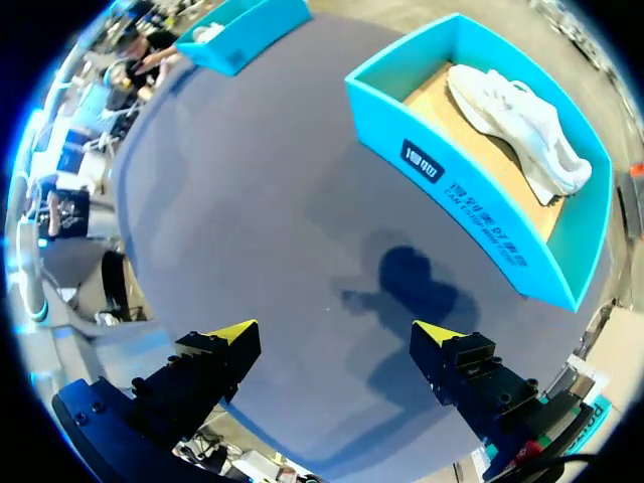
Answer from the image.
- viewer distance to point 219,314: 0.353 metres
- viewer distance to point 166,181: 0.394 metres
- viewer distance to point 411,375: 0.285 metres
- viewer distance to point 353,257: 0.305 metres
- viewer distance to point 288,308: 0.324 metres
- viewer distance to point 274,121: 0.333 metres
